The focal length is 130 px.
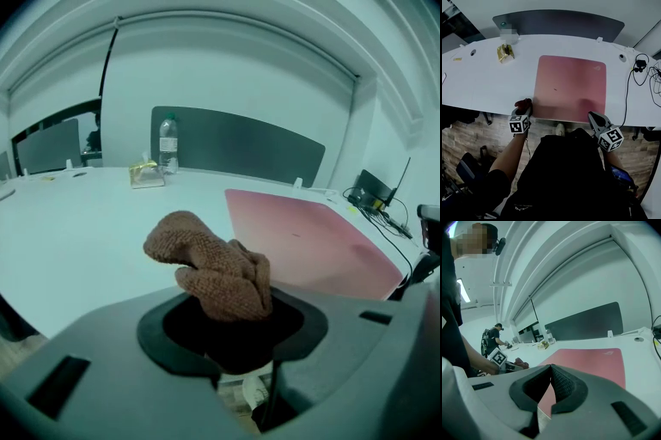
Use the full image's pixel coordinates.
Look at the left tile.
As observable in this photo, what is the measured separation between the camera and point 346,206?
0.508 m

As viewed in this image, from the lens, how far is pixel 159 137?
43.5 centimetres

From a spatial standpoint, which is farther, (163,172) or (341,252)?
(163,172)

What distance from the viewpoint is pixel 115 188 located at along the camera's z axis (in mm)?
318

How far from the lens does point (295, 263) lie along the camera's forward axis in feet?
0.570

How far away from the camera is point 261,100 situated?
0.576m

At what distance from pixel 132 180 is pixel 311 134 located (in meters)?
1.058

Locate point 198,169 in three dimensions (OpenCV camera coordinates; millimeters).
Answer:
(-95, -214, 532)

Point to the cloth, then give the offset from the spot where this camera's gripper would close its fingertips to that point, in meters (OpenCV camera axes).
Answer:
[211, 272], offset (-0.023, -0.022, -0.036)

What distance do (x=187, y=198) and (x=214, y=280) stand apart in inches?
10.64

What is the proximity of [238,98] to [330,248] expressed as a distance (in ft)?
2.774

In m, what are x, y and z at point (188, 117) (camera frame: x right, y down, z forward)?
(-0.125, -0.384, 0.410)

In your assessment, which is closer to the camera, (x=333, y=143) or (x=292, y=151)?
(x=292, y=151)

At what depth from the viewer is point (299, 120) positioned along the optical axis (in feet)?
2.067

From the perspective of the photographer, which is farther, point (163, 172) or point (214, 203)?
point (163, 172)

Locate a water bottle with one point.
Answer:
(167, 143)

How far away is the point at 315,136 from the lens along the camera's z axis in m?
0.680

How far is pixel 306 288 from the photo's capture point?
138mm

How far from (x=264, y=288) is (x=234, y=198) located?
285mm
